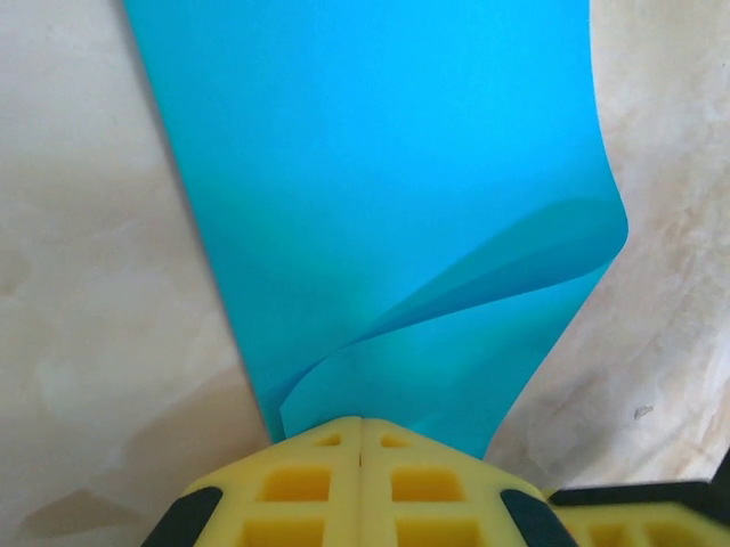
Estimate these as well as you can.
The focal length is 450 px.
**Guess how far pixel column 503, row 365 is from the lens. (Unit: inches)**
Roughly 4.5 in.

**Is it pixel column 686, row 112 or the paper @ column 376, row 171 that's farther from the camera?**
Pixel column 686, row 112 is the farther one.

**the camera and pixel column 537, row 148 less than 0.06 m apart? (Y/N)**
N.

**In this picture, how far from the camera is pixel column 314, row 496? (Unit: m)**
Pixel column 314, row 496 sits about 0.073 m away.

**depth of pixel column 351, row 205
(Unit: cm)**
Its depth is about 7.8 cm.

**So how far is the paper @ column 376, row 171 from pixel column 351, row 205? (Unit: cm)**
Approximately 0.8 cm.

